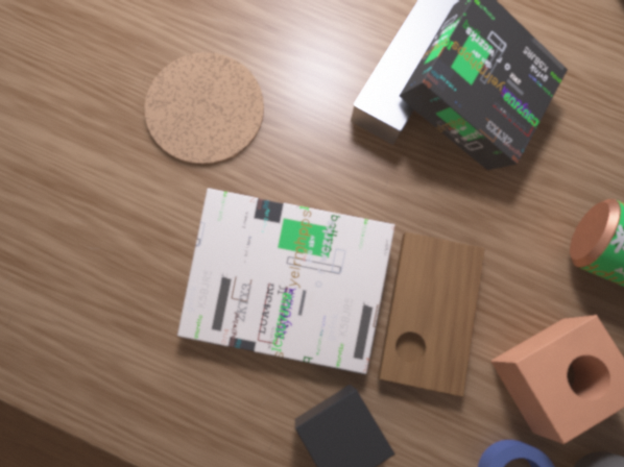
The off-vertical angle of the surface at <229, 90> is 90 deg.
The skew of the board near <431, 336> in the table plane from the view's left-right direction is 78 deg.
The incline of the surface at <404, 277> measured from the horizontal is 1 deg.
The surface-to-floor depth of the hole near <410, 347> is 0.008 metres.
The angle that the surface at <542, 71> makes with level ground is 21 deg.
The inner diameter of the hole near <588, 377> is 0.029 metres.
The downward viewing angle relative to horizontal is 77 deg.
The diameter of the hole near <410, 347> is 0.022 metres.
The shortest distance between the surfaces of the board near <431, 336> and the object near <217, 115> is 0.138 metres.
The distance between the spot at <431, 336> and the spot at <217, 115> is 0.235 metres.
